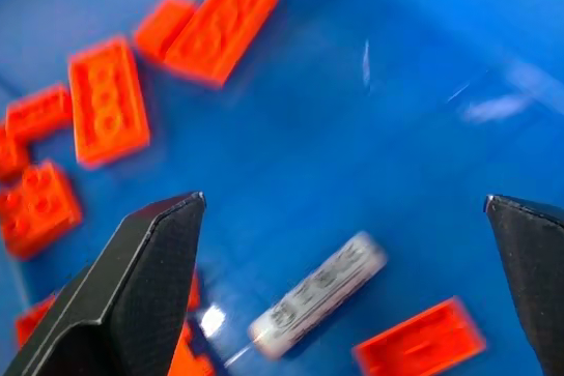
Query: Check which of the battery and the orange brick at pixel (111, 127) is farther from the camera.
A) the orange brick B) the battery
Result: A) the orange brick
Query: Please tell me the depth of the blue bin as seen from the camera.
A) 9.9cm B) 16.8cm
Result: B) 16.8cm
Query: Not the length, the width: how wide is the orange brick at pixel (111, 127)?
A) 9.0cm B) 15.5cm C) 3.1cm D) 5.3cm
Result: C) 3.1cm
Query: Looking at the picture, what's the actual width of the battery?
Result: 1.3cm
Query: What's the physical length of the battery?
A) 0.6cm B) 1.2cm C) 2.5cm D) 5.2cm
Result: D) 5.2cm
